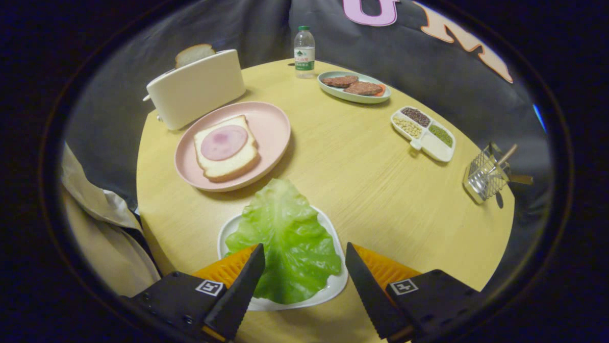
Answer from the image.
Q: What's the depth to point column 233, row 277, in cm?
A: 7.9 centimetres
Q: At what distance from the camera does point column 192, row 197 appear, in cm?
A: 21.8 centimetres
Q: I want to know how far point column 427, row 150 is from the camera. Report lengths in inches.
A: 10.0 inches
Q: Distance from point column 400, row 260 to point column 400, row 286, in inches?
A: 5.8 inches
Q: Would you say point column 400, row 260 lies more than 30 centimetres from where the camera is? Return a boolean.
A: false
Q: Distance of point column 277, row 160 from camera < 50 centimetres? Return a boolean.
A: true
